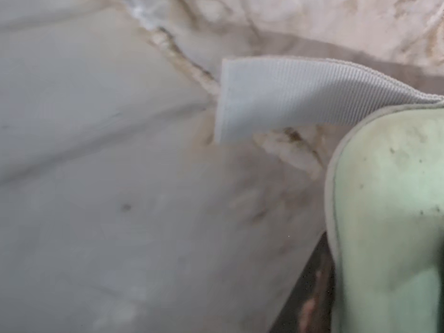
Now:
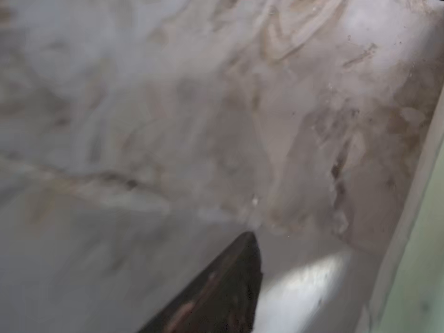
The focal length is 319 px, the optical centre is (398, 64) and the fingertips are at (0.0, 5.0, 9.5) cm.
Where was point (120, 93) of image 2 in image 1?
[309, 46]
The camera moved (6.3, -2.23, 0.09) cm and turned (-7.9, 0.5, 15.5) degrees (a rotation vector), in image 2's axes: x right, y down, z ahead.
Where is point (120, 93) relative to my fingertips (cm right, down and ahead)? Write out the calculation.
Match in image 1: (309, 46)
Lens distortion: small
Without the rotation = (309, 46) rotated by (7.9, -0.5, -15.5) degrees = (297, 27)
Parallax in x = 297 - 120 = 177 px
Pixels from centre = 297 - 398 = -101 px
Depth = (focal length × move right - pixels from centre × move ahead) / parallax = (319 × 6.3 - (-101) × 0.09) / 177 = (2009.7 - (-9.09)) / 177 = 2018.79 / 177 = 11.4 cm
Right of the camera = (x - centre x) × depth / focal length = (120 - 398) × 11.4 / 319 = -9.9 cm
Down from the camera = (y - centre y) × depth / focal length = (93 - 64) × 11.4 / 319 = 1.0 cm
From the fingertips = (right, down, depth) - fingertips = (-9.9, 1.0, 11.4) - (0.0, 5.0, 9.5) = (-9.9, -4.0, 1.9) cm
Between the fingers? no
